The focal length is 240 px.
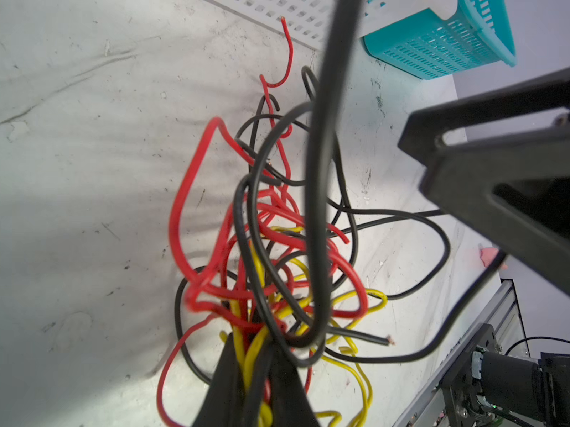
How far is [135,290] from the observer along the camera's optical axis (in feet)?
0.405

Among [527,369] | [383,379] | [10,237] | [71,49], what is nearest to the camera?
[10,237]

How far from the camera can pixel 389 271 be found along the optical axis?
29.0 cm

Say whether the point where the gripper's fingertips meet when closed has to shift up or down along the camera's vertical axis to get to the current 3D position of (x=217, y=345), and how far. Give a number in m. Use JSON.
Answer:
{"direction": "down", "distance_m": 0.029}

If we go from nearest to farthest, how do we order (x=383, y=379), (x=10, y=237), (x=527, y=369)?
1. (x=10, y=237)
2. (x=383, y=379)
3. (x=527, y=369)

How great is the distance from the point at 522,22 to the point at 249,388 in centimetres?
78.9

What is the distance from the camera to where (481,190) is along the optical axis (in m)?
0.073

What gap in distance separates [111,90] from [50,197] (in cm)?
6.6

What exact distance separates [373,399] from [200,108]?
0.284 meters

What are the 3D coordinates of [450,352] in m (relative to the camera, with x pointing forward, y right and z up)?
(0.361, 0.223, -0.177)

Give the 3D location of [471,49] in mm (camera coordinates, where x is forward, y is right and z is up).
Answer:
(327, 229, 191)

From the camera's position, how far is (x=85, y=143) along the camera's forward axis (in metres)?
0.116

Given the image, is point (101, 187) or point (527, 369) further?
point (527, 369)

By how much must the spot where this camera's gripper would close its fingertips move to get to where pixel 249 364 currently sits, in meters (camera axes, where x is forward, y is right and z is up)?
(-0.020, 0.001, 0.006)

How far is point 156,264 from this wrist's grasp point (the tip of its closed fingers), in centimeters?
7.6

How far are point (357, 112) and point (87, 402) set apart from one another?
326mm

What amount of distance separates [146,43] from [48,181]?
100 mm

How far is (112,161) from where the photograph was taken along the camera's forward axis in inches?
4.86

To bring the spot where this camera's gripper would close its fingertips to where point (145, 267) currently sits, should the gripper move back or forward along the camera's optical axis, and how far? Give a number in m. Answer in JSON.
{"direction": "forward", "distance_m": 0.034}

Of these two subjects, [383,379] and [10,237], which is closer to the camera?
[10,237]

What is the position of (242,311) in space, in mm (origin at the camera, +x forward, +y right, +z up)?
(86, -16, -33)

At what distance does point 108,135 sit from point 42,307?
8.7 cm

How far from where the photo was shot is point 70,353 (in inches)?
4.04

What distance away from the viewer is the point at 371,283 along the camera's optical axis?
10.39 inches

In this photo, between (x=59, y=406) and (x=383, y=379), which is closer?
(x=59, y=406)

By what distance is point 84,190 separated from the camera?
4.49 inches

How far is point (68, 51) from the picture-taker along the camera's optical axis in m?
0.117
